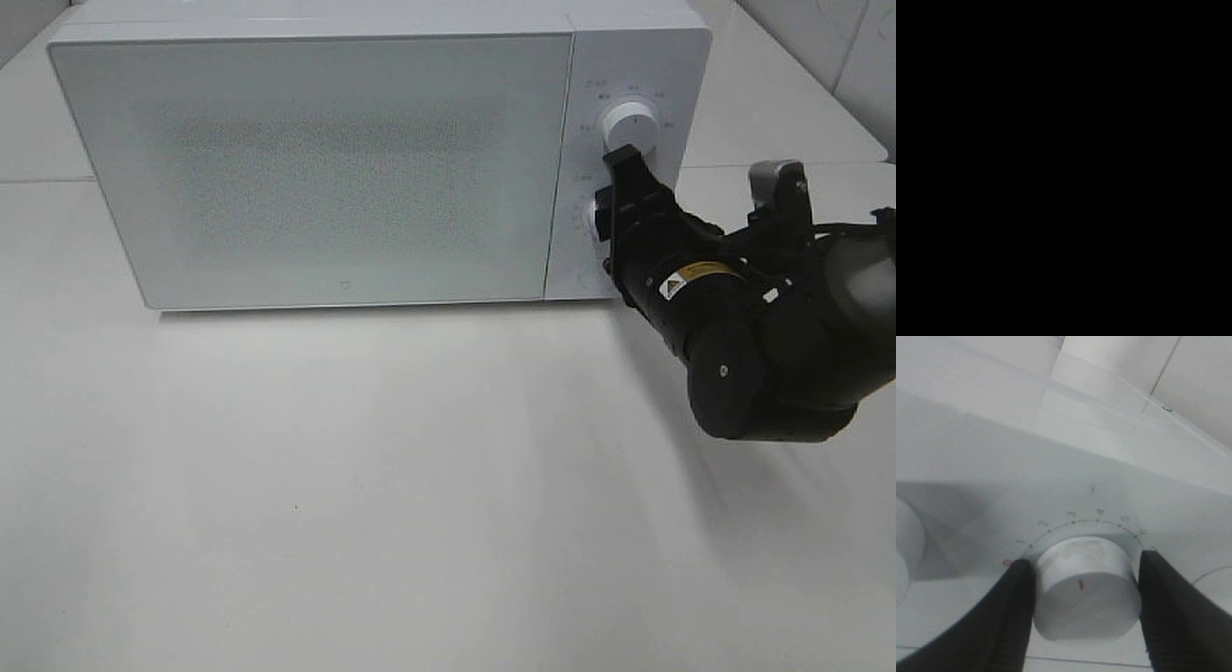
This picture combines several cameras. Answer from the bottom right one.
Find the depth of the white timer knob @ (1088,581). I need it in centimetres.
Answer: It's 12.0 centimetres away.
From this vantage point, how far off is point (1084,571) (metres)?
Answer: 0.119 metres.
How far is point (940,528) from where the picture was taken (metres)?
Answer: Roughly 0.121 metres.
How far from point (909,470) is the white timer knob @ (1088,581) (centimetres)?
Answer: Around 5.6 centimetres, point to point.
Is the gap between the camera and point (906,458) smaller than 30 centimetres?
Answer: Yep
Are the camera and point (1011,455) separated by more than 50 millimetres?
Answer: Yep
